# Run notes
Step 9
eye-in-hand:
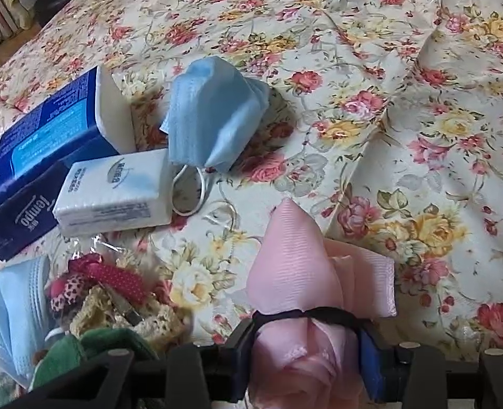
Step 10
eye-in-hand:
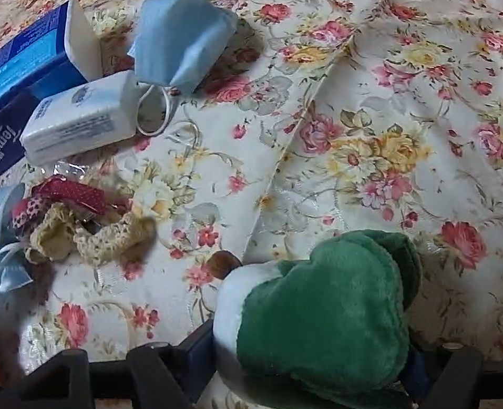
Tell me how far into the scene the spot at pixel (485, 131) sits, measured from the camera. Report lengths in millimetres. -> 191 millimeters
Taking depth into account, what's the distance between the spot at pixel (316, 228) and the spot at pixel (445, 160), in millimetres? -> 78 millimeters
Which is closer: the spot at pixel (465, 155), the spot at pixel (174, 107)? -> the spot at pixel (465, 155)
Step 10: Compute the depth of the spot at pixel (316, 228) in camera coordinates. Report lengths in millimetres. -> 183 millimeters
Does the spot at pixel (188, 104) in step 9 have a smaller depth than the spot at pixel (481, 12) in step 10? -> yes
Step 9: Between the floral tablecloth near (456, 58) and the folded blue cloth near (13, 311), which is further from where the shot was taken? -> the floral tablecloth
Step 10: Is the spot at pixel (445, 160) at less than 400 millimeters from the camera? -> yes
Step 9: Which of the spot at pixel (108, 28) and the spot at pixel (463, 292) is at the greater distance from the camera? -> the spot at pixel (108, 28)
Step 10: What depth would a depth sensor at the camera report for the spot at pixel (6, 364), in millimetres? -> 195 millimeters
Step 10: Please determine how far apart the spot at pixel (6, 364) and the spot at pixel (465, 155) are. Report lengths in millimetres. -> 296 millimeters
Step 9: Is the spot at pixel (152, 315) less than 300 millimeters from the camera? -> yes
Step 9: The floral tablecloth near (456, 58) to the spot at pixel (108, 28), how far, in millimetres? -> 393 millimeters
